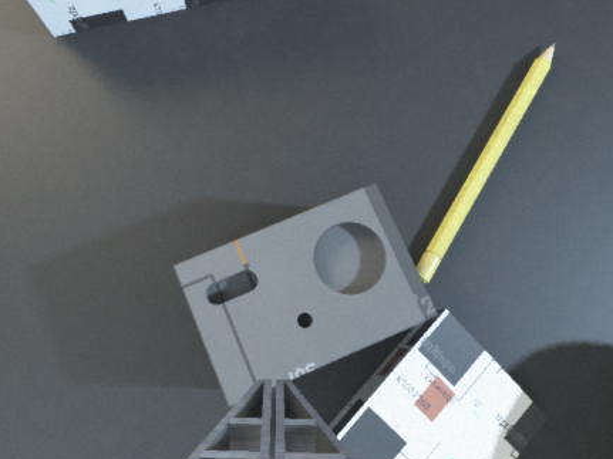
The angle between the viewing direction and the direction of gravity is 12°.
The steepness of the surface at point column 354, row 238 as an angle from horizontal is 0°.
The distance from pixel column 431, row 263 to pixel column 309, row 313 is 6.9 centimeters.
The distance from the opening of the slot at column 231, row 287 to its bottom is 0.7 centimeters.
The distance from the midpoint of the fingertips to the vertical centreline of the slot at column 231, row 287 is 3.1 centimeters.
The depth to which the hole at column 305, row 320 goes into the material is 0.6 centimeters.
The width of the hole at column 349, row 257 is 2.4 centimeters.
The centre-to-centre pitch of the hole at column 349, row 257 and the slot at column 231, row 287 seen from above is 4.0 centimeters.
